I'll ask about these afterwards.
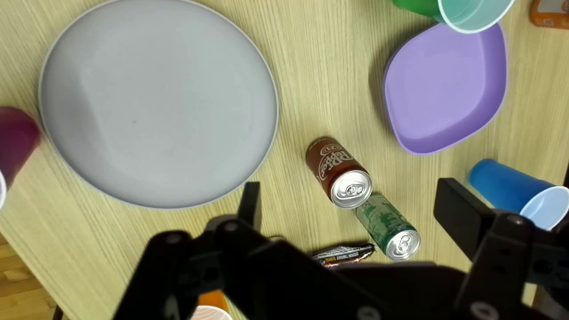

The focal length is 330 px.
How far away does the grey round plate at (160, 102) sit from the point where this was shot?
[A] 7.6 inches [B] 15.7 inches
[B] 15.7 inches
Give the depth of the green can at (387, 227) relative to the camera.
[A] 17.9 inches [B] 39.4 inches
[A] 17.9 inches
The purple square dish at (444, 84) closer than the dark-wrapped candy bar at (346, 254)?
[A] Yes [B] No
[A] Yes
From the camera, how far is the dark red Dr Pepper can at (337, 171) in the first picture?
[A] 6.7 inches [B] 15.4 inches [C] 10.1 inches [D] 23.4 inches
[B] 15.4 inches
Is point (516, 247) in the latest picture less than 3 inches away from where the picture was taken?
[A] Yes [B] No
[B] No
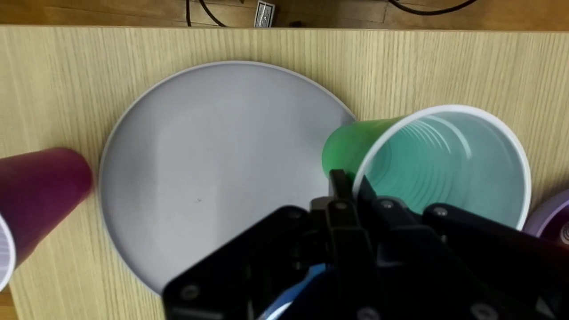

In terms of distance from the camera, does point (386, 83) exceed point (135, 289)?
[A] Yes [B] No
[B] No
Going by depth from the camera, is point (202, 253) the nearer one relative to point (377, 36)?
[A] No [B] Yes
[A] No
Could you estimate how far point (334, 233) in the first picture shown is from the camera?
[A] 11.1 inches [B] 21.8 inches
[B] 21.8 inches
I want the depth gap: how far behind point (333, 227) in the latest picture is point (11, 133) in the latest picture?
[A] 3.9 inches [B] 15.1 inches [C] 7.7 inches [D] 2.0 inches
[C] 7.7 inches
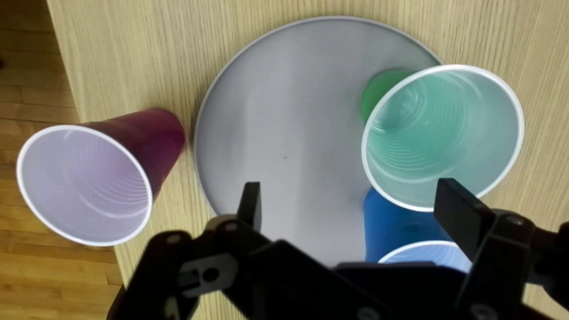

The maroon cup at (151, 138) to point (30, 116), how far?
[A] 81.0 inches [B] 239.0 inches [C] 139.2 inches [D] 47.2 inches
[D] 47.2 inches
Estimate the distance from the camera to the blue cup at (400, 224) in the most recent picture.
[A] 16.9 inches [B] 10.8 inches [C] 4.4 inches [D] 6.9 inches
[B] 10.8 inches
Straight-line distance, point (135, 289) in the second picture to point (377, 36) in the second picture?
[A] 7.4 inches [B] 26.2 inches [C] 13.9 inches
[C] 13.9 inches
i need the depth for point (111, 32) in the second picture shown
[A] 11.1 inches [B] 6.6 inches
[A] 11.1 inches
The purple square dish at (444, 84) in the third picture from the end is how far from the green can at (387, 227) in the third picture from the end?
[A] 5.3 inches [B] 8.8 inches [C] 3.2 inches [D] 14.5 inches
[B] 8.8 inches
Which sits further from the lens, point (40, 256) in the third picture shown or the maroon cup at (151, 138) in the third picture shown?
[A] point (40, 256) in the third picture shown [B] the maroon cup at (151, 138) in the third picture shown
[A] point (40, 256) in the third picture shown
